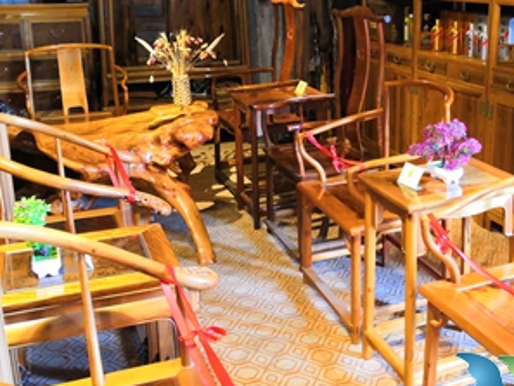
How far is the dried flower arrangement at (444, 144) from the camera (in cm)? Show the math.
Opposite edges: (417, 157), (460, 120)
True size ≈ 20.4 cm
Size in the image = √((460 - 417)² + (157 - 120)²) = 57 px
Focal length ≈ 680 px
Distance = focal length × true size / size in the image = 680 × 20.4 / 57 = 243.4 cm
